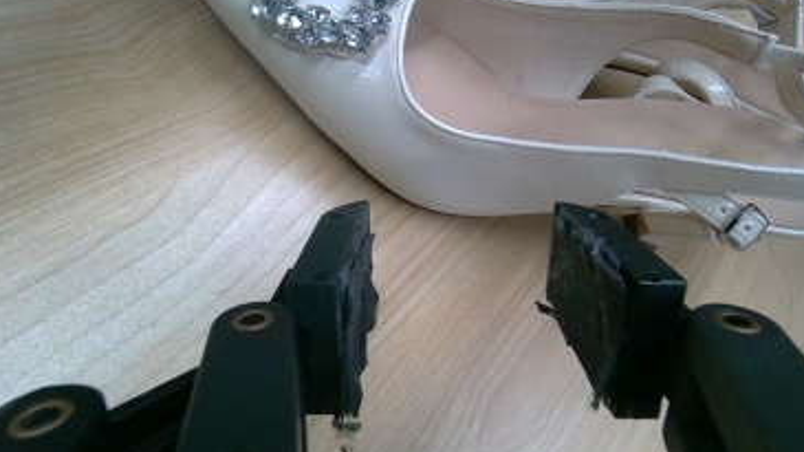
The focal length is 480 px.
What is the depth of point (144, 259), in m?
0.134
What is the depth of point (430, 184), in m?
0.159
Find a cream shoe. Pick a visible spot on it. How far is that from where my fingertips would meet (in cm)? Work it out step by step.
Where the fingertips would meet: at (457, 261), depth: about 11.2 cm
Cream shoe: at (454, 109), depth: about 17.5 cm
Forward = object depth - fingertip depth = 17.5 - 11.2 = 6.3 cm
Right of the fingertips: about 0.5 cm
Down from the fingertips: about -5.2 cm
Total distance = sqrt(forward^2 + right^2 + down^2) = sqrt(6.3^2 + 0.5^2 + (-5.2)^2) = 8.2 cm
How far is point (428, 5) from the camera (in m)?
0.173
